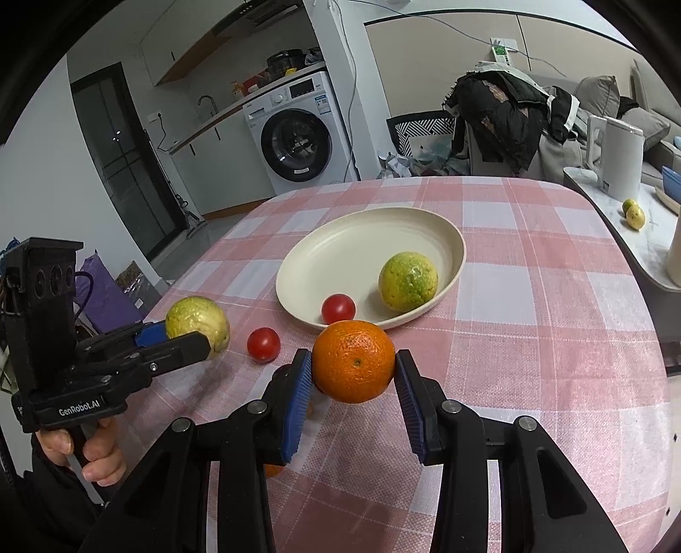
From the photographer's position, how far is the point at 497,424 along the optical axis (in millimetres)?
70

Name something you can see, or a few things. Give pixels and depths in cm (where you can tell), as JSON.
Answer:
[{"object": "cream plate", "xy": [340, 251], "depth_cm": 28.4}, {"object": "yellow-green citrus", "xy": [408, 280], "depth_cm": 17.7}, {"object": "cherry tomato", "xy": [338, 309], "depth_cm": 19.5}, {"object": "white kettle", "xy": [619, 158]}]

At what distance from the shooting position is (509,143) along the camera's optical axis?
0.710 m

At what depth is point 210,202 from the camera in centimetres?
186.7

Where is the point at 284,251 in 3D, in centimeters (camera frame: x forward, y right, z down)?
(32.8, -8.7, -5.5)

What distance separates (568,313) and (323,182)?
56.04 inches

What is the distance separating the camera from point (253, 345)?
0.632ft

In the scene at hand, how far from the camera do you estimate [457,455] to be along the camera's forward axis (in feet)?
0.178

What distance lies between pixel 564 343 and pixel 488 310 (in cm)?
6.8

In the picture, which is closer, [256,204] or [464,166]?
[464,166]

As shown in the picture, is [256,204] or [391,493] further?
[256,204]

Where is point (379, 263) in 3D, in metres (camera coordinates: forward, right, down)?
(0.252, 0.027, -0.029)

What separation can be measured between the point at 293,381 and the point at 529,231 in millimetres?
284

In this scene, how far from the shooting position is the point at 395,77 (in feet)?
3.712

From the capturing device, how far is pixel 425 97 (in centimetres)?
116.8

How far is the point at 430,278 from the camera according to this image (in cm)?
18.0

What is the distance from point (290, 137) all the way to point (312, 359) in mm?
1527

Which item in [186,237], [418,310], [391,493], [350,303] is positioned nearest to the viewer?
[391,493]
